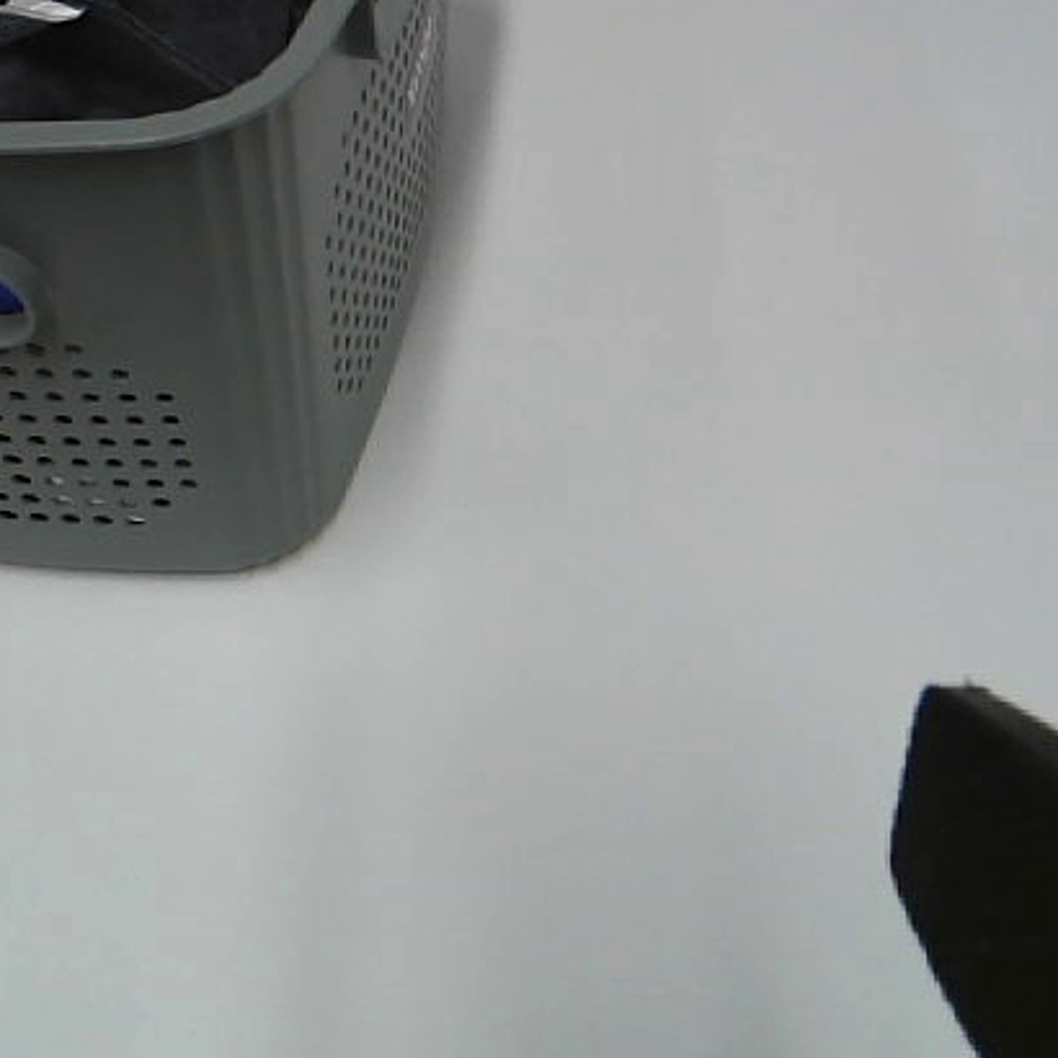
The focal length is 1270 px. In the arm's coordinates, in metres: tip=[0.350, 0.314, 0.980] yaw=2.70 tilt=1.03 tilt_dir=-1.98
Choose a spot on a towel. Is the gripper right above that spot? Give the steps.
Towel: at (107, 1)
Where the gripper would land: below the picture
Offset right in the picture ≈ -0.114 m
Offset up in the picture ≈ 0.379 m
Picture right, in the arm's axes = (cos(yaw), sin(yaw)) = (cos(2.70), sin(2.70)) = (-0.904, 0.427)
Picture up, in the arm's axes = (-sin(yaw), cos(yaw)) = (-0.427, -0.904)
Move = offset right × picture right + offset up × picture up = -0.114 × (-0.904, 0.427) + 0.379 × (-0.427, -0.904) = (-0.059, -0.391) m
Target = tip + move = (0.350, 0.314) + (-0.059, -0.391) = (0.291, -0.077) m
Distance to move = √((-0.059)² + (-0.391)²) = 0.395 m
Lined up (within 0.02 m)? 0.395 ≥ 0.02, so no
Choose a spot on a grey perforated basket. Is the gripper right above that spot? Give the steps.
Grey perforated basket: at (225, 272)
Where the gripper would land: below the picture
Offset right in the picture ≈ -0.047 m
Offset up in the picture ≈ 0.188 m
Picture right, in the arm's axes = (cos(yaw), sin(yaw)) = (cos(2.70), sin(2.70)) = (-0.904, 0.427)
Picture up, in the arm's axes = (-sin(yaw), cos(yaw)) = (-0.427, -0.904)
Move = offset right × picture right + offset up × picture up = -0.047 × (-0.904, 0.427) + 0.188 × (-0.427, -0.904) = (-0.038, -0.190) m
Target = tip + move = (0.350, 0.314) + (-0.038, -0.190) = (0.312, 0.124) m
Distance to move = √((-0.038)² + (-0.190)²) = 0.194 m
Lined up (within 0.02 m)? 0.194 ≥ 0.02, so no
